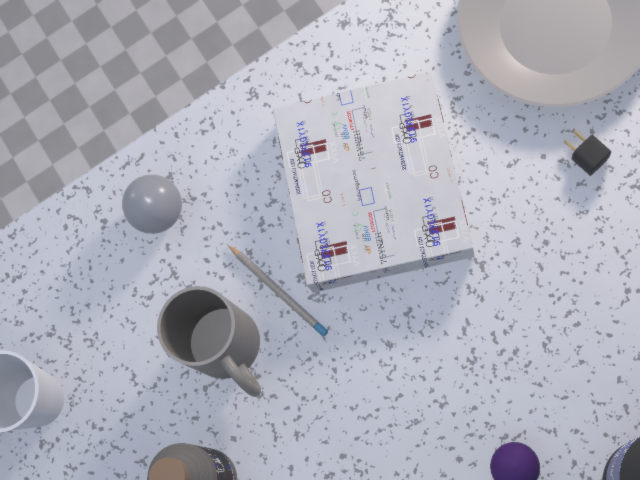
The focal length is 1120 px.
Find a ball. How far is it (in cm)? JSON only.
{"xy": [514, 462], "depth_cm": 94.6}
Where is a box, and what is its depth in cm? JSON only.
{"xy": [372, 183], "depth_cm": 102.7}
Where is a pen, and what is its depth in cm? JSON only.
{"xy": [279, 292], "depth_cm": 104.9}
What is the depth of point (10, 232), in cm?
111.5
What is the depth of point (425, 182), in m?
1.020
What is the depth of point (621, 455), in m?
0.854
